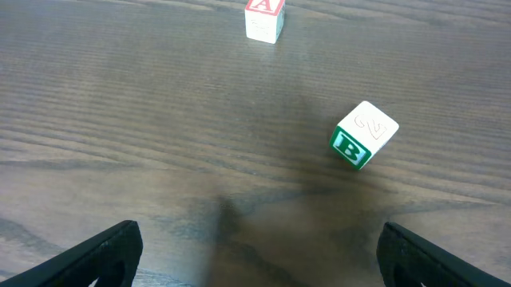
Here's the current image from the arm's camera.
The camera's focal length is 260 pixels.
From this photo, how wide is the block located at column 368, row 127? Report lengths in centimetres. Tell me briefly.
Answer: The real width of the block located at column 368, row 127 is roughly 4.2 cm.
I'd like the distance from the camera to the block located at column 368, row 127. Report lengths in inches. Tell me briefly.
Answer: The distance between the lens and the block located at column 368, row 127 is 6.8 in.
